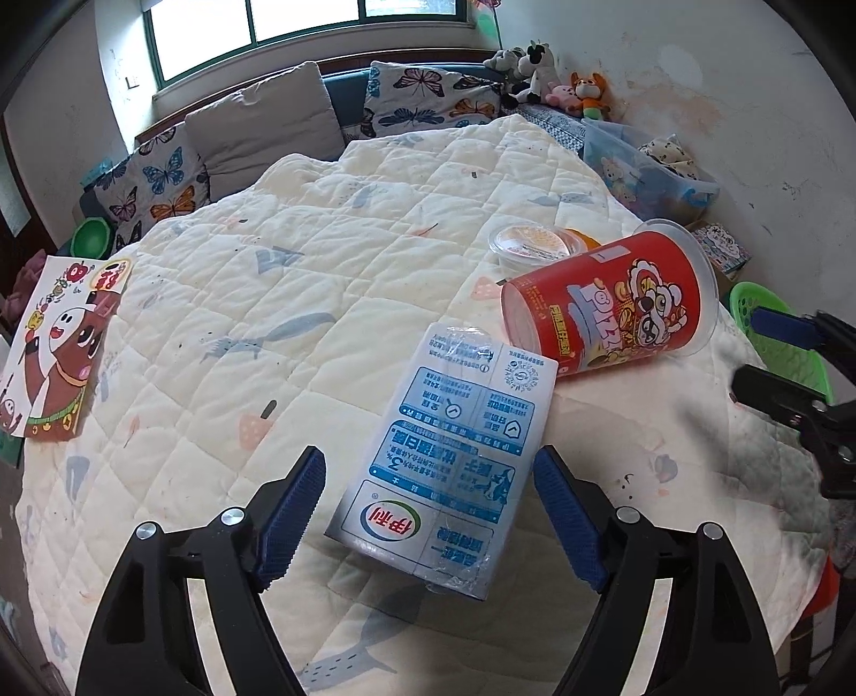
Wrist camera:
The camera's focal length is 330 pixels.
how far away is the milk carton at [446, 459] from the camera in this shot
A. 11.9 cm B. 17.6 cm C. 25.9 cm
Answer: A. 11.9 cm
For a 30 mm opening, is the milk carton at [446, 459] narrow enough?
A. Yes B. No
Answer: B. No
